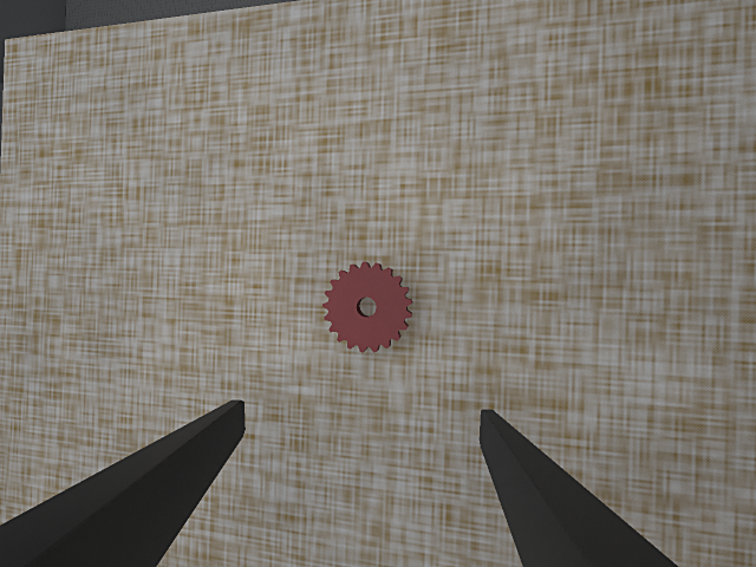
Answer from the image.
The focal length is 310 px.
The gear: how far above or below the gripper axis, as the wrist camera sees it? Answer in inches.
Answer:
0.7 up
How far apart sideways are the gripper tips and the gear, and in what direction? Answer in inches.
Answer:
0.4 to the left
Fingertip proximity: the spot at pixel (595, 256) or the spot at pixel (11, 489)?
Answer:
spot at pixel (595, 256)
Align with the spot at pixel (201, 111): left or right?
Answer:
left
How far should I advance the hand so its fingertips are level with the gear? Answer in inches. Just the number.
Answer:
2.5
